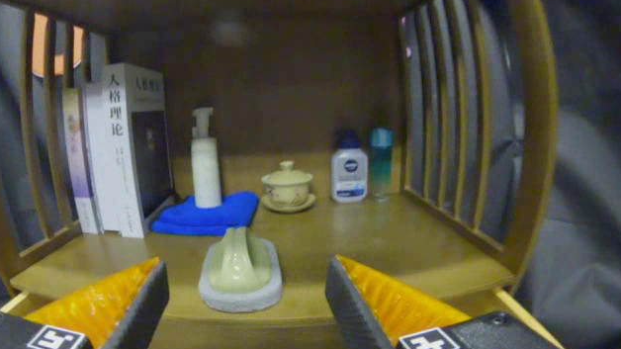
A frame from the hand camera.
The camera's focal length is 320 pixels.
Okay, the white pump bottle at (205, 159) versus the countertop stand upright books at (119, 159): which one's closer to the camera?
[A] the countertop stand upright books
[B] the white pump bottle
A
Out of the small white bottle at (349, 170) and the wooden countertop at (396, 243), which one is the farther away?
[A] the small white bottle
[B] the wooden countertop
A
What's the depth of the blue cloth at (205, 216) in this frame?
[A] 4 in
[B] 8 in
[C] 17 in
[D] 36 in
C
